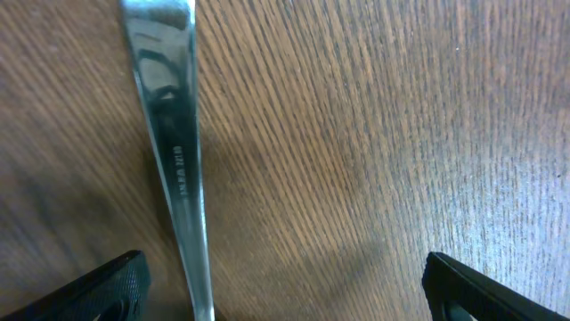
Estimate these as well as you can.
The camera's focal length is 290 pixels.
Is the gripper more to the left than the thin metal utensil at x=158, y=21 is?
no
How far to go forward till I'm level with the thin metal utensil at x=158, y=21? In centimetres, please. Just the number.
1.4
you need to point at the thin metal utensil at x=158, y=21 - up or down in your camera picture?
up
